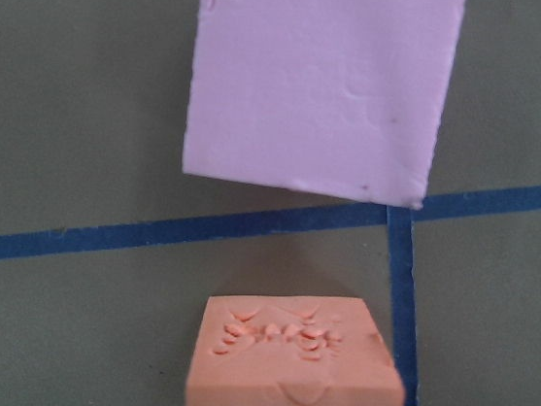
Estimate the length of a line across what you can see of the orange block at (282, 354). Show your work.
Physical span ≈ 5.7 cm
Edges: (193, 354), (390, 354)
Span in pixels = 390 − 193 = 197 px
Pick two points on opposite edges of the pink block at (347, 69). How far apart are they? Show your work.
Physical span ≈ 6.1 cm
Edges: (196, 46), (448, 86)
Span in pixels = √((448 − 196)² + (86 − 46)²) = 255 px
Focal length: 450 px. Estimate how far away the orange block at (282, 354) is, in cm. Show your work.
Depth = focal length × physical span / span in pixels = 450 × 5.7 / 197 = 13.0 cm
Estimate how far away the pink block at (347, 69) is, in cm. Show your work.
Depth = focal length × physical span / span in pixels = 450 × 6.1 / 255 = 10.8 cm
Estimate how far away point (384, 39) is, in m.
0.11
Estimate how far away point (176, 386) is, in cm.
18.6
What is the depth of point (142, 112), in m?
0.17
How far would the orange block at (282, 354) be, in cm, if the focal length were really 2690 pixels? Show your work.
Depth = focal length × physical span / span in pixels = 2690 × 5.7 / 197 = 77.8 cm
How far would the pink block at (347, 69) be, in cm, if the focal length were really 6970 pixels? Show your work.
Depth = focal length × physical span / span in pixels = 6970 × 6.1 / 255 = 166.7 cm
